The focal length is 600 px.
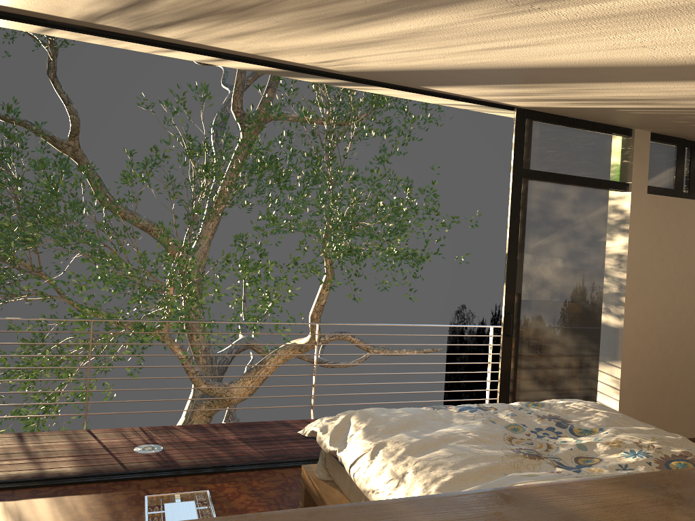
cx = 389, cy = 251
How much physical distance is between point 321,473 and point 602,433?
4.35ft

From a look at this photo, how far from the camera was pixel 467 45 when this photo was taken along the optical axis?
2523 mm

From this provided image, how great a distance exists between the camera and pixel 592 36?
2.13 meters

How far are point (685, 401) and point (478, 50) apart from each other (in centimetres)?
378

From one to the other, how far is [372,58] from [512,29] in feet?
3.54

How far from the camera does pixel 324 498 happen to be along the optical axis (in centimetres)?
265

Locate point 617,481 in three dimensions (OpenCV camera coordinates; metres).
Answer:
(0.41, 0.41, 1.07)

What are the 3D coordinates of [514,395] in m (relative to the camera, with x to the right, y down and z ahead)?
(0.90, 1.05, 4.36)

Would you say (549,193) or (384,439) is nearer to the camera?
(384,439)

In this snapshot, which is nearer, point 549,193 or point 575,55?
point 575,55

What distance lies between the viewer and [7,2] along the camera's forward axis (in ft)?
9.37

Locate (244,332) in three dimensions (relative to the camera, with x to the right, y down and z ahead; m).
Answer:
(-3.41, 1.90, 14.12)

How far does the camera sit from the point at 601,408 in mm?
3195

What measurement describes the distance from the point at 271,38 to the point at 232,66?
1.39 meters

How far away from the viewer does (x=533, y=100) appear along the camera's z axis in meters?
3.89

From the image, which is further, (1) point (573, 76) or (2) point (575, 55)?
(1) point (573, 76)

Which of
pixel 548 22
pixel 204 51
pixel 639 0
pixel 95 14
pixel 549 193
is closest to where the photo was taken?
pixel 639 0

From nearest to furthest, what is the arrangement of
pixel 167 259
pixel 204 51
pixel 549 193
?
pixel 204 51
pixel 549 193
pixel 167 259

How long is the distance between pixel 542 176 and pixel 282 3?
8.82ft

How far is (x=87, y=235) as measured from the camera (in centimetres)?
773

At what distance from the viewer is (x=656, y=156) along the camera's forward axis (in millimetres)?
4841

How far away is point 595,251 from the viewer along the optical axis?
4618mm

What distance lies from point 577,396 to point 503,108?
7.36ft
